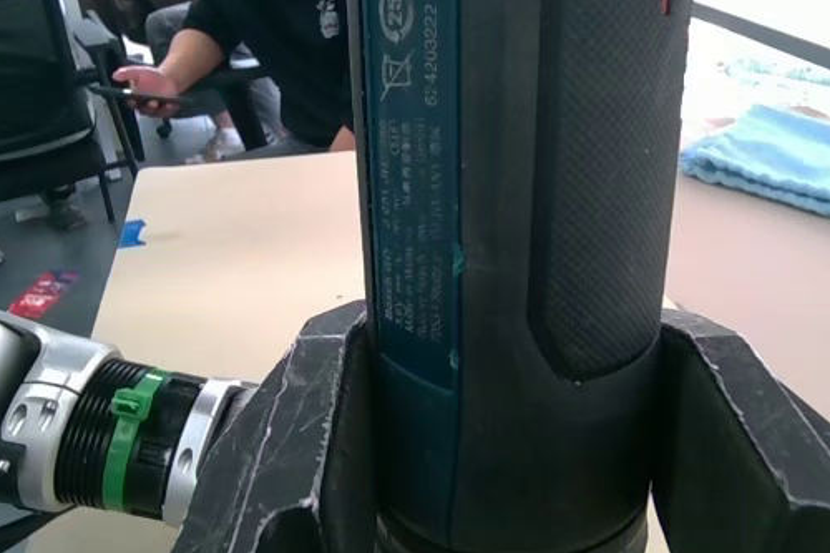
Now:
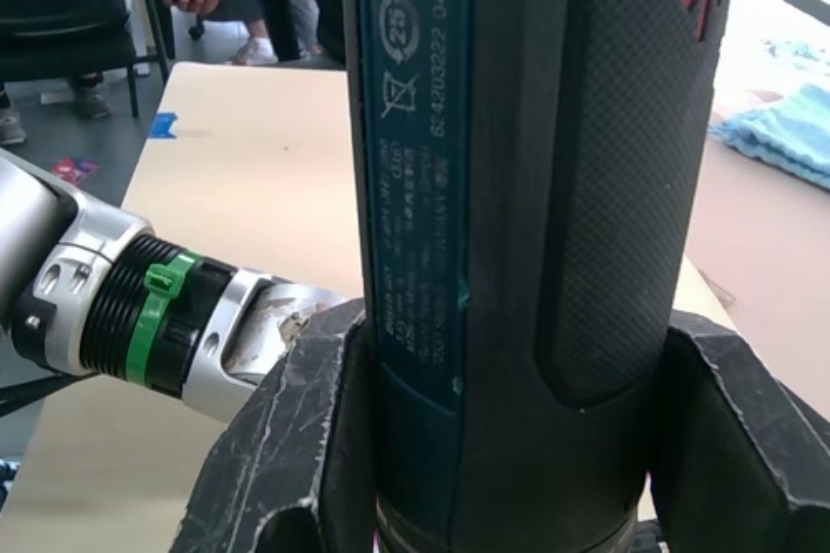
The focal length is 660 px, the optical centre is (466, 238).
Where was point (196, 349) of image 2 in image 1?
[171, 468]
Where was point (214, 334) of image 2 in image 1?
[187, 450]
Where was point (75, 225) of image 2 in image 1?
[39, 361]
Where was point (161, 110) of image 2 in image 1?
[129, 218]
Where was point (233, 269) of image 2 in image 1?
[202, 381]
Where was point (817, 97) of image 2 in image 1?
[767, 116]
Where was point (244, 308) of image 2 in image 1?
[216, 418]
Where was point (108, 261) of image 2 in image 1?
[75, 393]
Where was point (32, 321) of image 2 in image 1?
[2, 465]
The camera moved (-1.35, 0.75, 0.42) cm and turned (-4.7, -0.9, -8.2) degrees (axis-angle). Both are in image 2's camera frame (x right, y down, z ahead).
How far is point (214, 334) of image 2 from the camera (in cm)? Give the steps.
Match in image 1: (187, 450)
Lens distortion: small
Without the rotation = (187, 450) rotated by (4.7, 0.9, 8.2) degrees = (182, 351)
Disparity in x = 182 − 214 = -32 px
Pixels from centre = 182 − 466 = -284 px
Depth = (focal length × move right − pixels from centre × move ahead) / disparity = (660 × (-1.35) − (-284) × 0.42) / (-32) = (-891 − (-119.28)) / (-32) = -771.72 / (-32) = 24.1 cm
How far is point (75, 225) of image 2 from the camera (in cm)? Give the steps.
Match in image 1: (39, 361)
Lens distortion: too large to triangulate
Depth ≈ 23.7 cm
